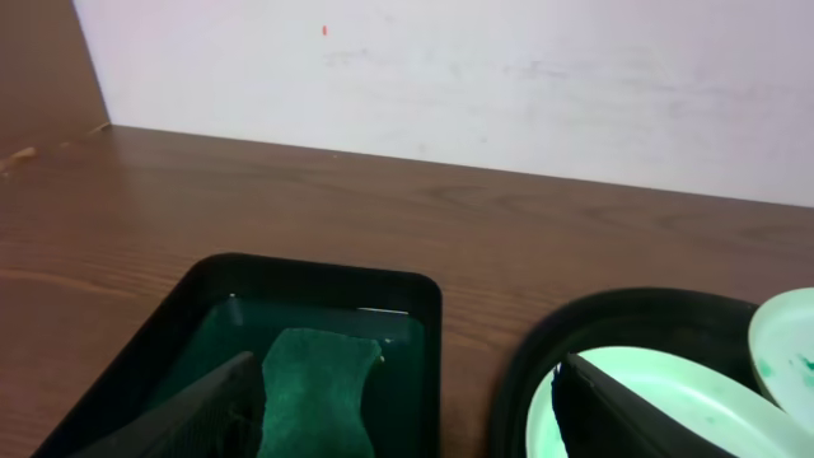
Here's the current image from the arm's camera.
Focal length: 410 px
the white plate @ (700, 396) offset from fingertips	19.5 centimeters to the right / 14.9 centimeters down / 12.7 centimeters forward
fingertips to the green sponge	17.3 centimeters
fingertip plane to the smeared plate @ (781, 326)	18.6 centimeters
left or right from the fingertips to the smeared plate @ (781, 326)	Right
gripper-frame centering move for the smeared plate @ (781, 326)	29.3 centimeters to the right / 13.8 centimeters down
